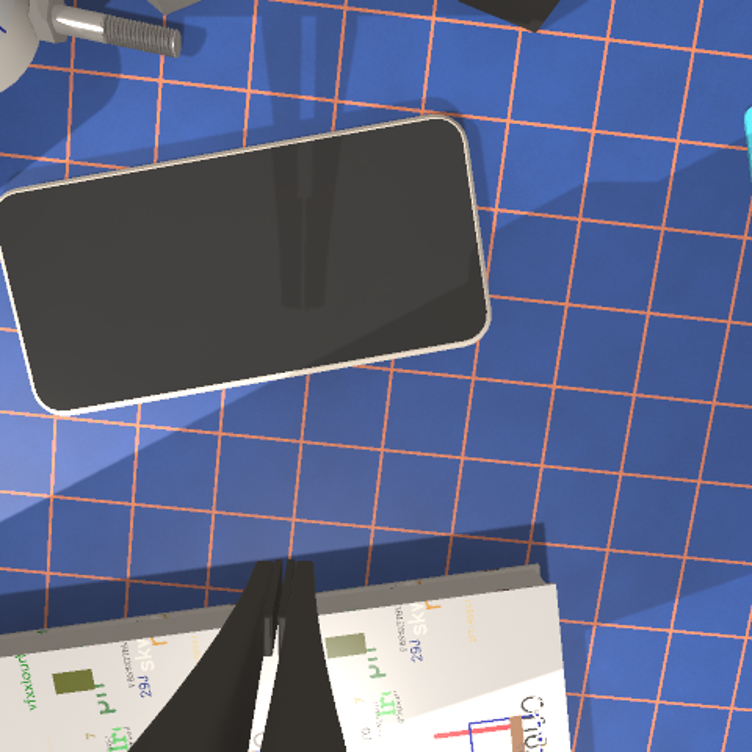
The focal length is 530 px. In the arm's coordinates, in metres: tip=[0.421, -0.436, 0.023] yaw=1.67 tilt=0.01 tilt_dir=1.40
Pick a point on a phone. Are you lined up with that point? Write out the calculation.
Phone: pixel (245, 265)
Going straight down, the gripper lands at: (299, 483)
Offset right in the picture ~ -0.017 m
Offset up in the picture ~ 0.075 m
Picture right, in the arm's axes = (cos(yaw), sin(yaw)) = (cos(1.67), sin(1.67)) = (-0.099, 0.995)
Picture up, in the arm's axes = (-sin(yaw), cos(yaw)) = (-0.995, -0.099)
Move = offset right * picture right + offset up * picture up = -0.017 * (-0.099, 0.995) + 0.075 * (-0.995, -0.099) = (-0.073, -0.024) m
Target = tip + move = (0.421, -0.436) + (-0.073, -0.024) = (0.348, -0.460) m
Distance to move = sqrt((-0.073)**2 + (-0.024)**2) = 0.077 m
Lined up (within 0.02 m)? 0.077 >= 0.02, so no
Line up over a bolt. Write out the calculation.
Bolt: pixel (99, 28)
Going straight down, the gripper lands at: (299, 483)
Offset right in the picture ~ -0.060 m
Offset up in the picture ~ 0.146 m
Picture right, in the arm's axes = (cos(yaw), sin(yaw)) = (cos(1.67), sin(1.67)) = (-0.099, 0.995)
Picture up, in the arm's axes = (-sin(yaw), cos(yaw)) = (-0.995, -0.099)
Move = offset right * picture right + offset up * picture up = -0.060 * (-0.099, 0.995) + 0.146 * (-0.995, -0.099) = (-0.139, -0.074) m
Target = tip + move = (0.421, -0.436) + (-0.139, -0.074) = (0.282, -0.510) m
Distance to move = sqrt((-0.139)**2 + (-0.074)**2) = 0.157 m
Lined up already (within 0.02 m)? 0.157 >= 0.02, so no
